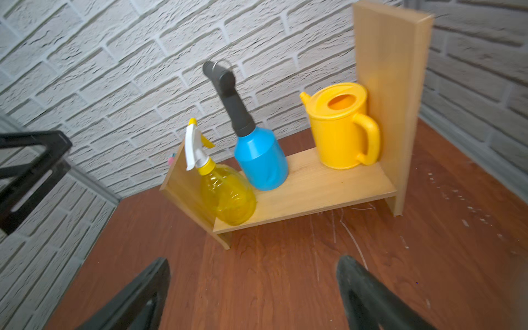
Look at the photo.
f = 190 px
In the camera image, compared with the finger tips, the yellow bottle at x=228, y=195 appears higher.
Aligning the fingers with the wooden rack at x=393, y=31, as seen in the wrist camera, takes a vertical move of 11 cm up.
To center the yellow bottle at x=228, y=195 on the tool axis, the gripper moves 5 cm left and 12 cm down.
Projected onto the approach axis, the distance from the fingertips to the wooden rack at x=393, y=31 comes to 16 cm.
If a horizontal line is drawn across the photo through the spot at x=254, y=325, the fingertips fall above it.
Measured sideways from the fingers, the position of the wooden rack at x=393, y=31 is 14 cm right.
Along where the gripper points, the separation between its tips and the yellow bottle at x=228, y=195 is 22 cm.
